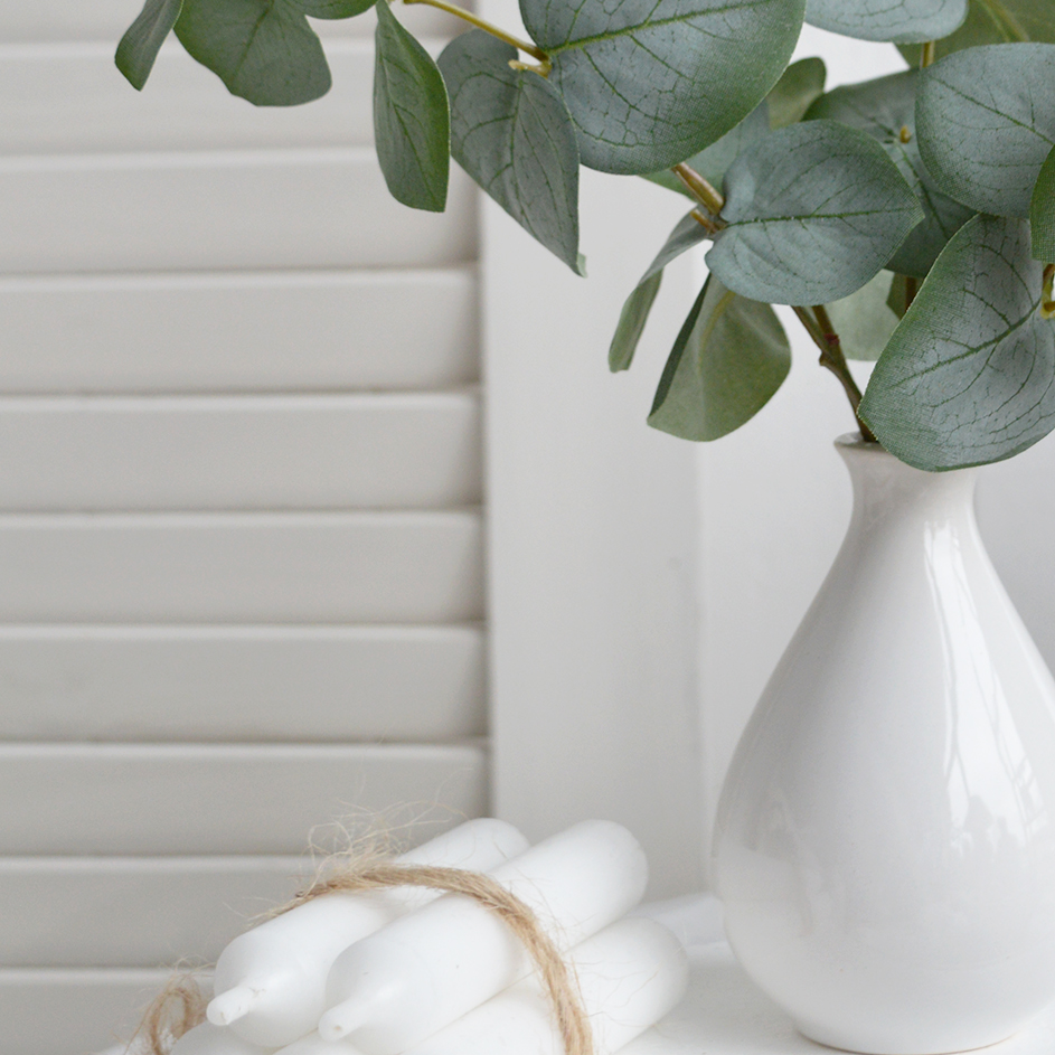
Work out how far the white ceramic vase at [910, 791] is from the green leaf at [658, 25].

196 mm

